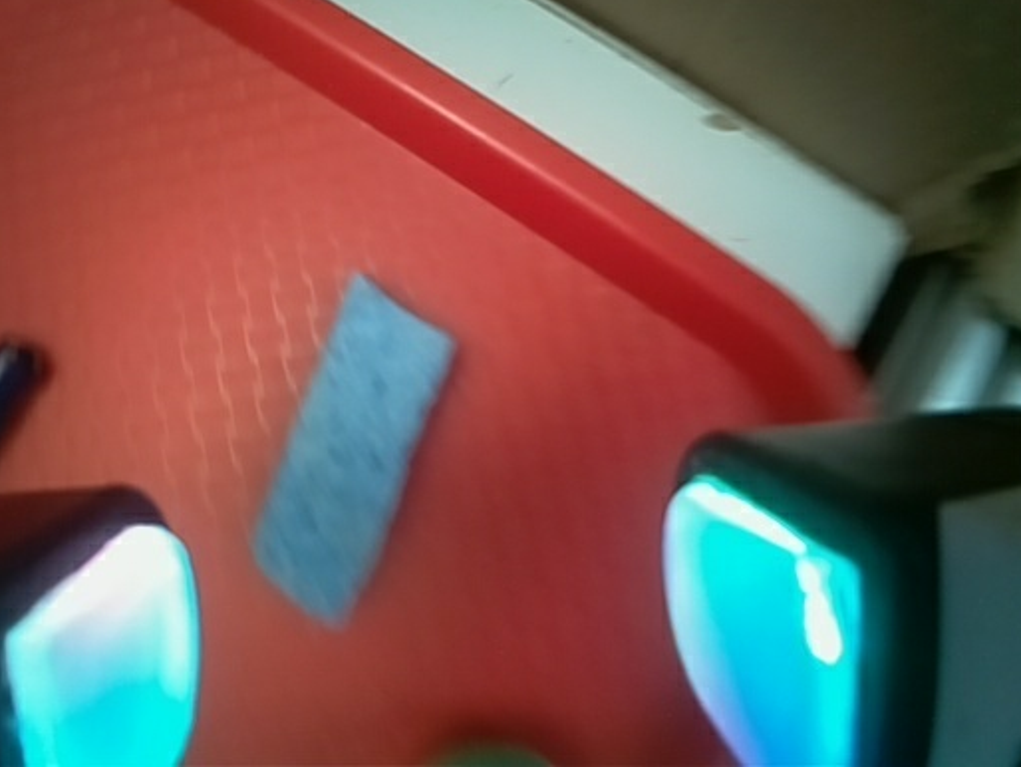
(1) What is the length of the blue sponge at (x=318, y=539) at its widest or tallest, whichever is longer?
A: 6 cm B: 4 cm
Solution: A
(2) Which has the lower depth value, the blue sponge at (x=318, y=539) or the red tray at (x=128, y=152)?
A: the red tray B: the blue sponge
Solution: B
